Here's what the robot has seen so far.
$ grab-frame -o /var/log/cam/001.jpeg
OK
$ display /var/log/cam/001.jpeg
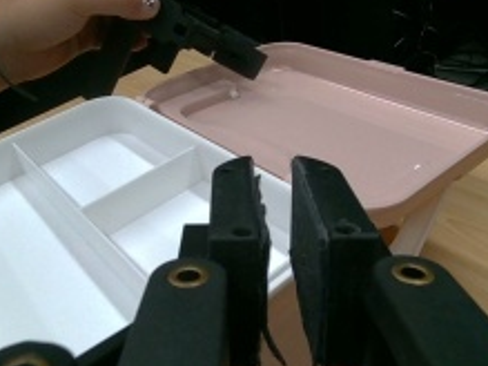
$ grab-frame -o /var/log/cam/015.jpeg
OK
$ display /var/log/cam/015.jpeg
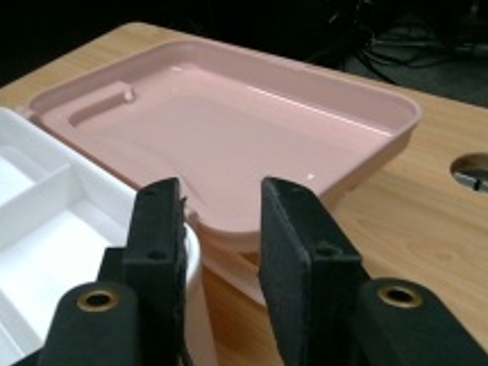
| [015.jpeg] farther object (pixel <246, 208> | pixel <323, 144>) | pixel <323, 144> |
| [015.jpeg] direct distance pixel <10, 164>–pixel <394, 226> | 26.6cm |
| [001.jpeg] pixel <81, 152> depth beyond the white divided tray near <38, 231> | 5.7cm |
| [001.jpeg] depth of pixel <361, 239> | 7.2cm |
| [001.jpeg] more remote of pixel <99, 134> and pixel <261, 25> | pixel <261, 25> |
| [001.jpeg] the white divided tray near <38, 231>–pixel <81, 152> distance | 7.4cm |
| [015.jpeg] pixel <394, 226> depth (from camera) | 37.0cm |
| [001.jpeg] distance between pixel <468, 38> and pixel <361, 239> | 219.1cm |
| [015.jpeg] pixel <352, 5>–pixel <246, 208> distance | 176.0cm |
